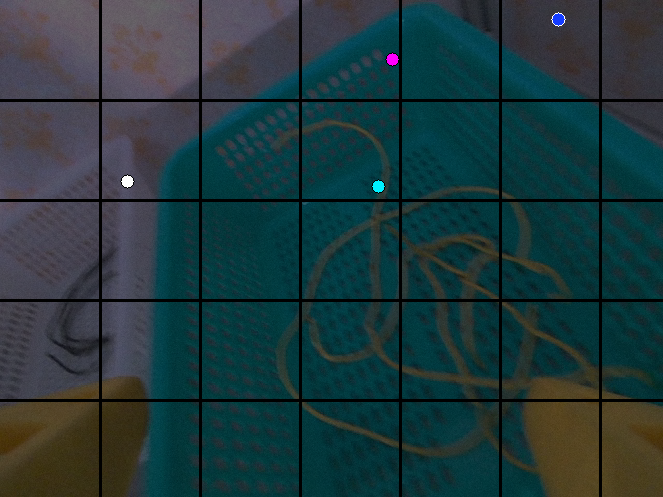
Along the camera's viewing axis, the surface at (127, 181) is 36.6 centimeters out.
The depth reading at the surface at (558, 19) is 38.7 centimeters.
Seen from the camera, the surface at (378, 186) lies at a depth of 36.9 centimeters.
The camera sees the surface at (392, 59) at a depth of 33.6 centimeters.
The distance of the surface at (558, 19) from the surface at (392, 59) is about 18.7 centimeters.
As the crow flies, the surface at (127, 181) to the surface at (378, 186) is 22.8 centimeters.
